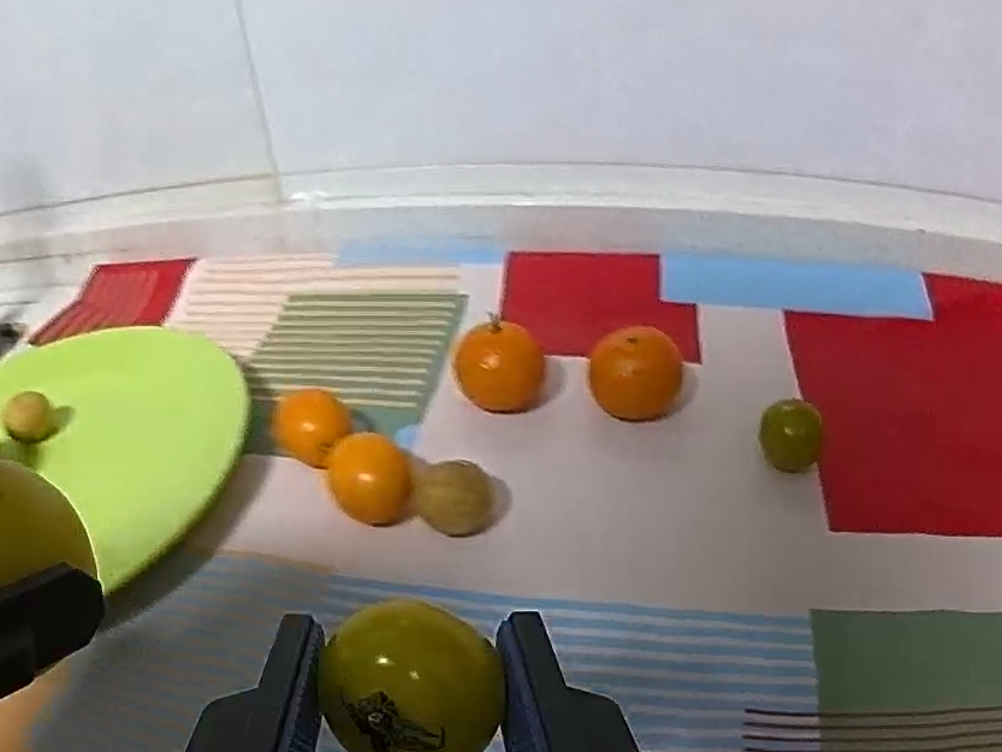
**Would shifting the smaller green fruit at (789, 428) a little to the right in the picture bring it closer to the small tan fruit at (448, 495) there?**
no

**If the small tan fruit at (448, 495) were nudged slightly to the left from the camera's view, would the small tan fruit at (448, 495) and the smaller green fruit at (789, 428) end up further apart or closer together?**
further apart

